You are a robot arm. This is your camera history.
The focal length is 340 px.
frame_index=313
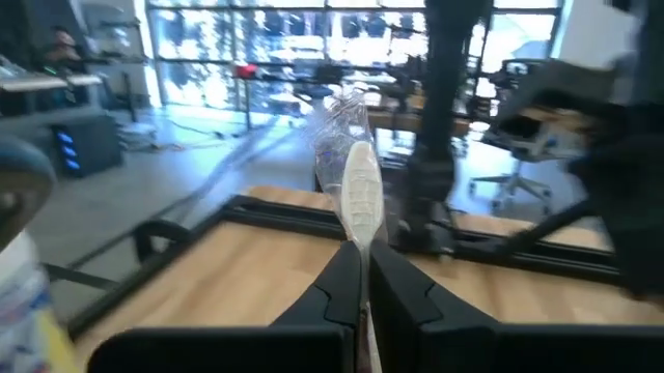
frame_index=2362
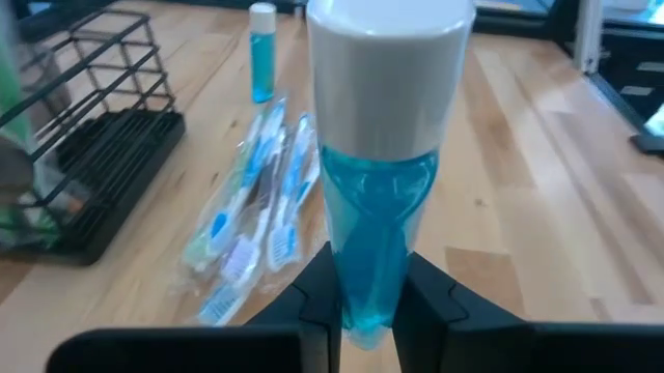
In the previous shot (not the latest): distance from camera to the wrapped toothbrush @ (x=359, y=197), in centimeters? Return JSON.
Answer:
{"value_cm": 11.2}
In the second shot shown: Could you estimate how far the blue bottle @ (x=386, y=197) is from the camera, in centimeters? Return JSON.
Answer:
{"value_cm": 5.5}
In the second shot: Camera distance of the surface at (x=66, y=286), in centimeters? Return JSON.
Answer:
{"value_cm": 19.9}
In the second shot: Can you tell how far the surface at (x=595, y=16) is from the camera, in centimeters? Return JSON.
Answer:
{"value_cm": 46.6}
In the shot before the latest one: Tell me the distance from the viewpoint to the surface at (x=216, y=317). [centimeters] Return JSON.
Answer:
{"value_cm": 42.1}
